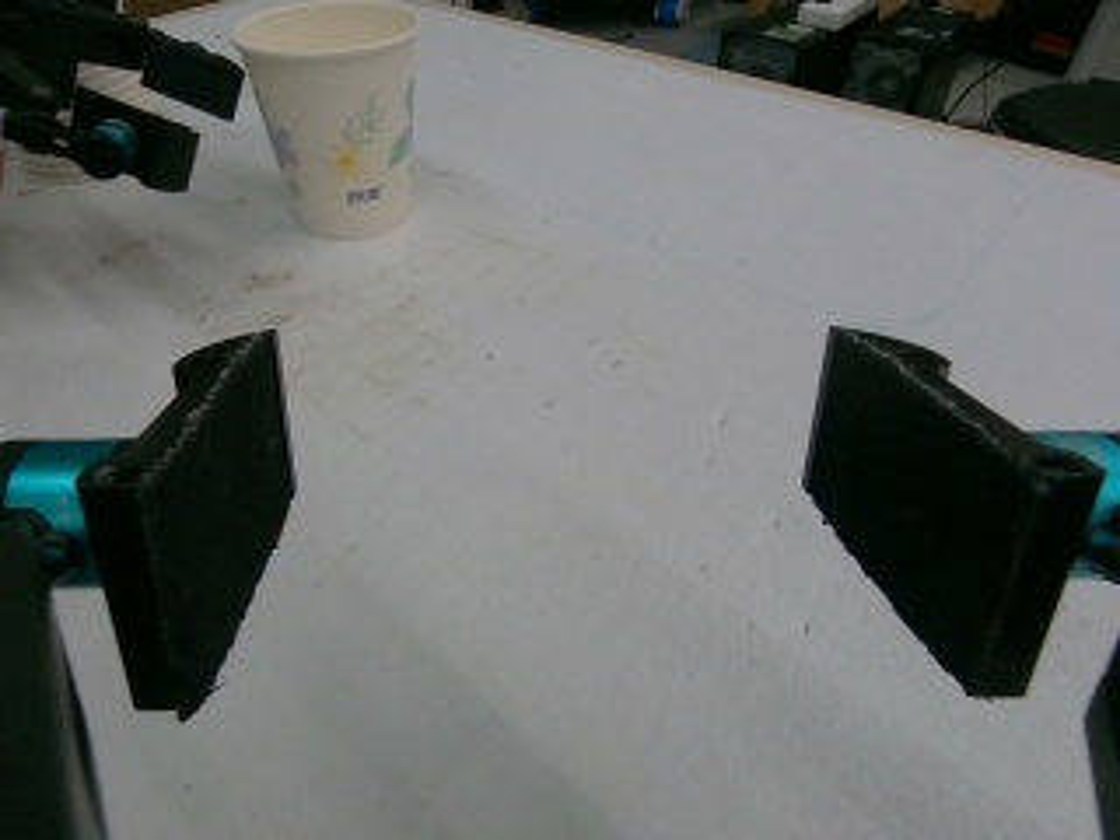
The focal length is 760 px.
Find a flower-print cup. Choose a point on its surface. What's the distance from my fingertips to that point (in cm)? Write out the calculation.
Where the fingertips would meet: at (549, 463), depth ≈ 11.2 cm
Flower-print cup: at (344, 194), depth ≈ 31.7 cm
Ahead = object depth - fingertip depth = 31.7 - 11.2 = 20.5 cm
Right of the fingertips ≈ -6.9 cm
Down from the fingertips ≈ -10.0 cm
Straight-line distance = √(ahead² + right² + down²) = √(20.5² + (-6.9)² + (-10.0)²) = 23.8 cm
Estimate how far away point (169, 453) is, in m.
0.079
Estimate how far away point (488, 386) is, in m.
0.257
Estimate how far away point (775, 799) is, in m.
0.157
